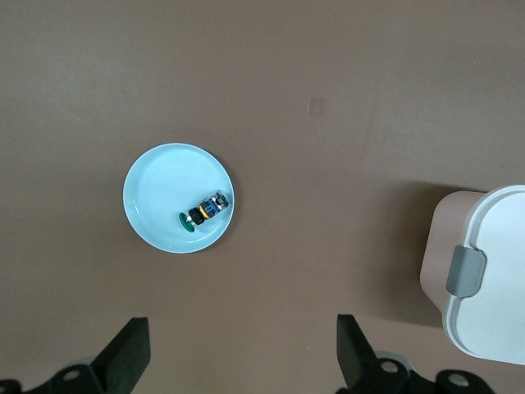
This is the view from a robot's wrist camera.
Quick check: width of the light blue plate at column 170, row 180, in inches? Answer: Probably around 7.3 inches.
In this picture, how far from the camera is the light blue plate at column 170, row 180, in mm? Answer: Somewhere near 534 millimeters.
